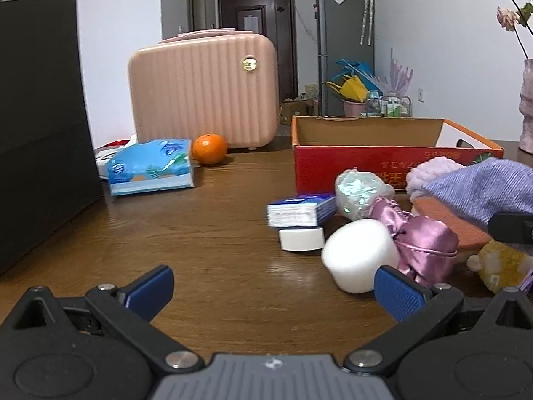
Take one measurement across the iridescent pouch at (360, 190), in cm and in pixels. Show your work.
Physical size: about 6.0 cm
Edges: (338, 209), (378, 176)
Size in the image = sqrt((378 - 338)^2 + (209 - 176)^2) = 52 px
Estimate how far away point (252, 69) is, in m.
0.563
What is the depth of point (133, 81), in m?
0.566
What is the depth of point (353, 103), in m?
2.684
